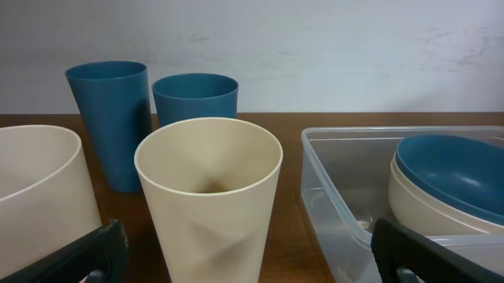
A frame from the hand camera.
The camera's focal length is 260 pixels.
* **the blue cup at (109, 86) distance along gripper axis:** 21 cm
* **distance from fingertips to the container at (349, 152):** 29 cm
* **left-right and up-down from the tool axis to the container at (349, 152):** right: 13 cm, then down: 10 cm
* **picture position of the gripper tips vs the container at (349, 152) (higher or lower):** lower
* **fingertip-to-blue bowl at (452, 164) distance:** 39 cm
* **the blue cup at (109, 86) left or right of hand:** left
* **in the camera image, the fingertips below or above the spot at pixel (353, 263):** above
